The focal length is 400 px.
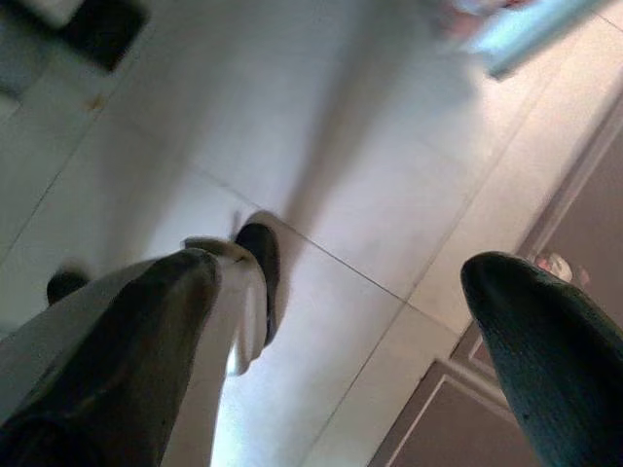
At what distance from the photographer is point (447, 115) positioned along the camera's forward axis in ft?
2.024

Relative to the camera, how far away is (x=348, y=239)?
24.66 inches

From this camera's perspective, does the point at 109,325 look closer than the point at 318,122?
Yes

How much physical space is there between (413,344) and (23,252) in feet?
2.068

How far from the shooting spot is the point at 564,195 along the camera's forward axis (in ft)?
2.087

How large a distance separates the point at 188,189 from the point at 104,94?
0.621 feet

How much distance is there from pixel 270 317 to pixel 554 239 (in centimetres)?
48.0

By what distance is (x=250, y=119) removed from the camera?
60.4cm

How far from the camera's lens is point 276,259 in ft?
2.022

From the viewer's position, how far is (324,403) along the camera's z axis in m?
0.642

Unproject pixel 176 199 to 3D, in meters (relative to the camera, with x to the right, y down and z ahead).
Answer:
(-0.210, -0.050, 0.610)

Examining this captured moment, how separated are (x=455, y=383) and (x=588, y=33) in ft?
1.979

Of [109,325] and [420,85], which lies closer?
[109,325]

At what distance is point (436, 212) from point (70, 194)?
0.572m

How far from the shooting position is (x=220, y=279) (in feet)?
0.368

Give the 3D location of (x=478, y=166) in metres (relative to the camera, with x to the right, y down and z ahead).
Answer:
(0.267, -0.104, 0.626)

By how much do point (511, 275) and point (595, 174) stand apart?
0.703 metres

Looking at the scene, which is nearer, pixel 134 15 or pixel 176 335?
pixel 176 335

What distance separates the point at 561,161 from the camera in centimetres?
63.1

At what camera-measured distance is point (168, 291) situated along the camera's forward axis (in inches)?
2.97

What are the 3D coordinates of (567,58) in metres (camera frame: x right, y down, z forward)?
(0.405, -0.275, 0.618)
